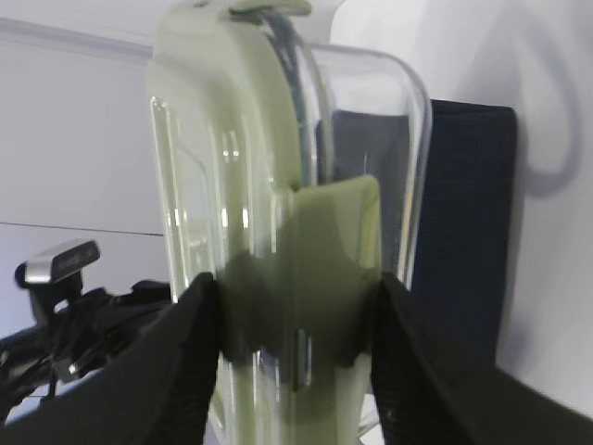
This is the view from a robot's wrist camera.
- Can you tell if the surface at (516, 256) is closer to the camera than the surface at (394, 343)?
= no
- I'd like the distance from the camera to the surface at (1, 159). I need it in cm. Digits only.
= 88.7
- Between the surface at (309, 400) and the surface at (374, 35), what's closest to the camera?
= surface at (309, 400)
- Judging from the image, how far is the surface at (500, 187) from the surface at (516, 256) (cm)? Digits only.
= 5.6
